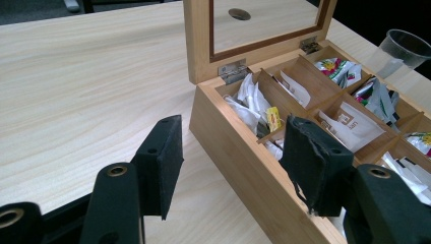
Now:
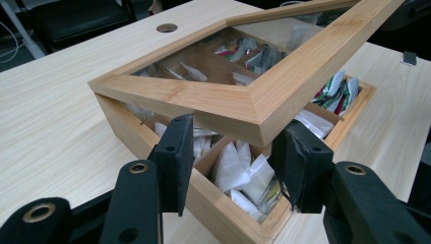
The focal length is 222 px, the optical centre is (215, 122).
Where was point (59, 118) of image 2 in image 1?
[127, 91]
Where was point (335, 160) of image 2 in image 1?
hidden
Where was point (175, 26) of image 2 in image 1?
[248, 15]
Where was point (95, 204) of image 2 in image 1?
on the gripper
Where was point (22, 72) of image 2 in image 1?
[86, 24]
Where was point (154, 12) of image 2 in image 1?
out of view
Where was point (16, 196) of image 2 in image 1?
[84, 176]
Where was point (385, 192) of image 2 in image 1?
on the gripper
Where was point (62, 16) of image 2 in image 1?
out of view
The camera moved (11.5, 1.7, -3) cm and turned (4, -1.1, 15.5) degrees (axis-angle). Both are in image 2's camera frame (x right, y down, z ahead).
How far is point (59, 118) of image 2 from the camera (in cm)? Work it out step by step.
Same point in image 1: (127, 91)
Lens distortion: small
With the camera's turn undone = (127, 91) rotated by (-4, 1.1, -15.5) degrees = (129, 130)
Shift in x = 129 - 59 = 70 px
Pixels from centre = 129 - 215 = -86 px
Depth = (focal length * move right - pixels from centre * move ahead) / shift = (222 * 11.5 - (-86) * (-3)) / 70 = (2553 - 258) / 70 = 2295 / 70 = 32.8 cm
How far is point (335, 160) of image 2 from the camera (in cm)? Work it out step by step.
Same point in image 1: hidden, so can't triangulate
Depth by eye: about 27.4 cm
